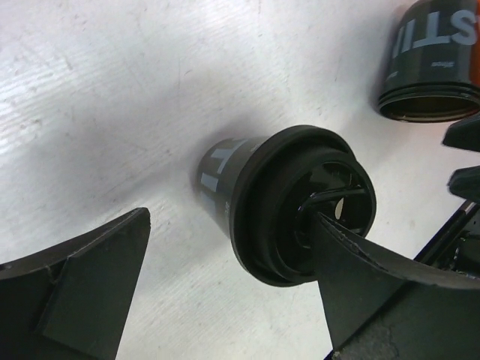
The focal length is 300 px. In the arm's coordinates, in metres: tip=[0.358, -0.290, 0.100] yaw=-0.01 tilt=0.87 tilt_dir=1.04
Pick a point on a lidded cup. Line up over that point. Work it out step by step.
Lidded cup: at (226, 169)
Spot straight below the gripper: (228, 217)
Gap right in the image ~ 0.011 m
Gap up in the image ~ 0.022 m
Image right, in the arm's axes = (cos(yaw), sin(yaw)) = (cos(-0.01), sin(-0.01)) = (1.000, -0.010)
Image up, in the arm's axes = (-sin(yaw), cos(yaw)) = (0.010, 1.000)
Move = gap right * image right + gap up * image up = 0.011 * (1.000, -0.010) + 0.022 * (0.010, 1.000) = (0.011, 0.022) m
Target = tip + move = (0.358, -0.290) + (0.011, 0.022) = (0.369, -0.268) m
Length of the move = sqrt(0.011**2 + 0.022**2) = 0.025 m
Lined up before the move (within 0.02 m)? 0.025 >= 0.02, so no
